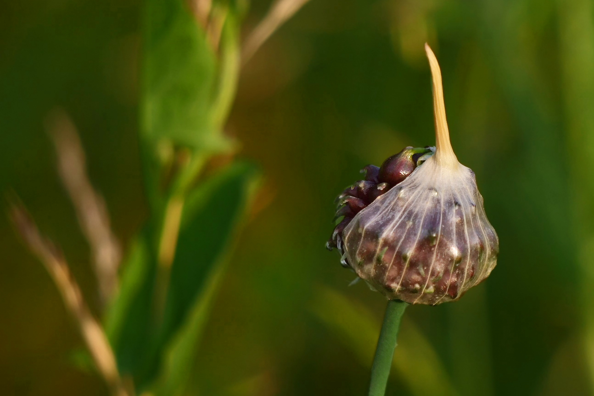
how far away is the veined papery sheath at (417,221) from the pointed spathe tip at (440,114) 18 millimeters.
Depth reading at the pointed spathe tip at (440,114)? 145 millimeters.
So how far away from us is the veined papery sheath at (417,221) in this picture? 152 millimeters.
